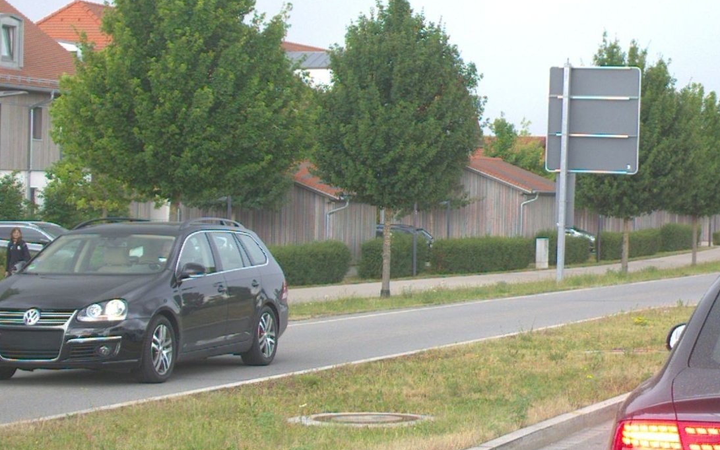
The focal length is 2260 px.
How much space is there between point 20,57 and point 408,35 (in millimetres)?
30727

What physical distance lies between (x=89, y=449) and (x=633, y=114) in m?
47.9

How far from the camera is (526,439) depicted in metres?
14.0

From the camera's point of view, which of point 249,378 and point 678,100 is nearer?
point 249,378

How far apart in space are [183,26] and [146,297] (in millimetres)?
18978

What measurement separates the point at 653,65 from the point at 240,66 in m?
36.1

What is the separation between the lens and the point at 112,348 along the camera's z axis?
1961 centimetres

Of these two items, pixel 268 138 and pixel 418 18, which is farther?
pixel 418 18

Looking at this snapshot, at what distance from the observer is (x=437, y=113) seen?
50.0m

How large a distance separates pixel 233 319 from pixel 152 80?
17.4 meters

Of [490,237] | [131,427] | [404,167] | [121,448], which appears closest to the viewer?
[121,448]

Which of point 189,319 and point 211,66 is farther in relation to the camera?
point 211,66

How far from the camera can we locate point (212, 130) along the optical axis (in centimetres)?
3811

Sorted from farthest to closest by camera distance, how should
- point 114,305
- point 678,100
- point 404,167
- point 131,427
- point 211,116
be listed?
point 678,100, point 404,167, point 211,116, point 114,305, point 131,427

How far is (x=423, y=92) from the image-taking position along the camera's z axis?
49.9 meters

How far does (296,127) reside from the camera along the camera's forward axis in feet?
128

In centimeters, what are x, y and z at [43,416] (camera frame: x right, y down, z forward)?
(-235, 141, 1686)

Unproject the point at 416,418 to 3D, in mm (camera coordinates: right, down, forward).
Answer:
(399, 1367, 16056)

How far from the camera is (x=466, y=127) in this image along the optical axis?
50.4 meters

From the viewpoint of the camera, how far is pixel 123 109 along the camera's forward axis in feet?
125

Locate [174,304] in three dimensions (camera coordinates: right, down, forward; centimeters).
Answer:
(-165, 70, 2016)

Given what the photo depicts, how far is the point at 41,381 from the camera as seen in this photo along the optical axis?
20.4 m

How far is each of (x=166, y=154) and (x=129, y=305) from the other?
18.8 m
